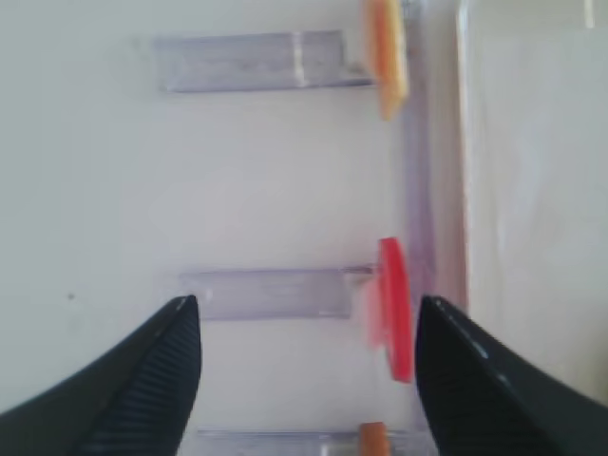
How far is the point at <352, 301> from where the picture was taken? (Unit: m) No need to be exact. 0.31 m
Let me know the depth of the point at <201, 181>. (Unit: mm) 310 mm
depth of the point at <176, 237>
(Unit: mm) 314 mm
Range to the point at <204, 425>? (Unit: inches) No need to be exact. 13 in
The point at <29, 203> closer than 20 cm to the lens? no
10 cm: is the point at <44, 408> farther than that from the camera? no
